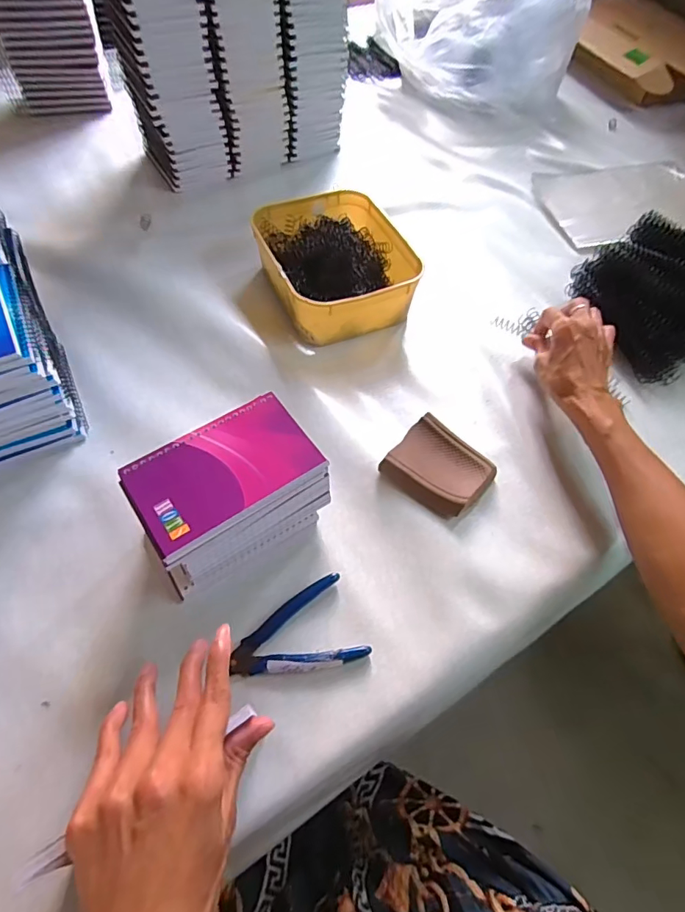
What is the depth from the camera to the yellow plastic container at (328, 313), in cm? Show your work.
Edge pixels: (270, 283), (408, 243)
Actual span parallel to the image plane: about 17.2 cm
Span in the image = sqrt((408 - 270)^2 + (283 - 243)^2) = 144 px
Focal length: about 470 px
Depth = focal length * actual span / span in the image = 470 * 17.2 / 144 = 56.1 cm
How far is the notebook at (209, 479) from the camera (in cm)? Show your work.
Edge pixels: (138, 519), (299, 425)
Actual span parallel to the image plane: about 13.8 cm
Span in the image = sqrt((299 - 138)^2 + (519 - 425)^2) = 186 px
Depth = focal length * actual span / span in the image = 470 * 13.8 / 186 = 34.9 cm
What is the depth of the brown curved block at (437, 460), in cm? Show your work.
Edge pixels: (401, 441), (477, 501)
Actual span parallel to the image plane: about 9.2 cm
Span in the image = sqrt((477 - 401)^2 + (501 - 441)^2) = 97 px
Depth = focal length * actual span / span in the image = 470 * 9.2 / 97 = 44.6 cm
